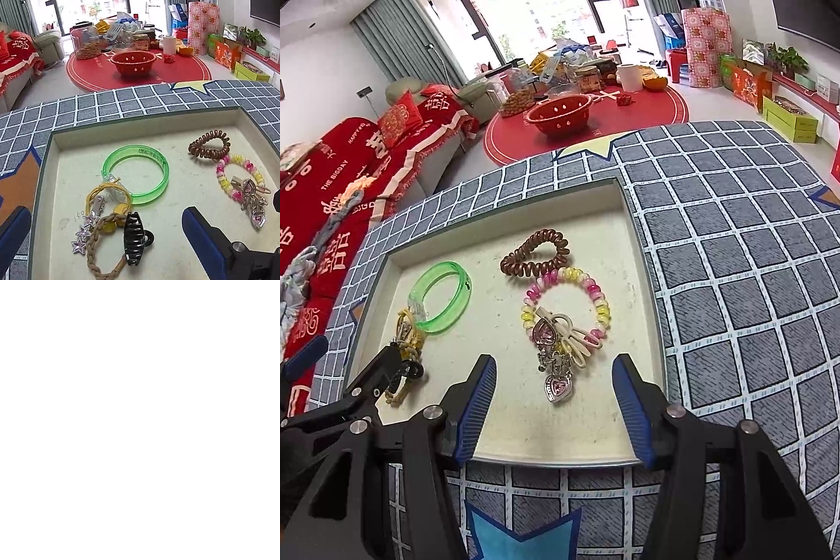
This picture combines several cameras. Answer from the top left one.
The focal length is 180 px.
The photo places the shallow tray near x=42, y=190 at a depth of 0.17 metres.
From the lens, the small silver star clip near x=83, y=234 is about 0.15 metres away.
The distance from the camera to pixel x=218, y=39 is 1.98 metres.
